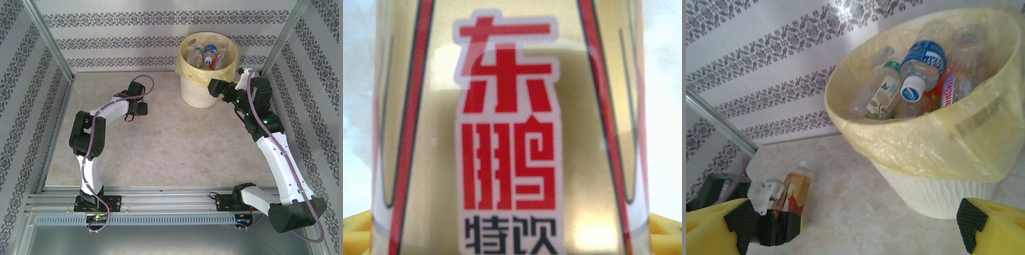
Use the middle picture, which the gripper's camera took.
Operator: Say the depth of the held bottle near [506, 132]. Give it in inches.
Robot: The depth is 1.9 inches.
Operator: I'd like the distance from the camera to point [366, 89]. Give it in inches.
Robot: About 5.3 inches.
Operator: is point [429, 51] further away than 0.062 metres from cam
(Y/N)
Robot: N
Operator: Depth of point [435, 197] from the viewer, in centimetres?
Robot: Estimated at 4.8 centimetres.
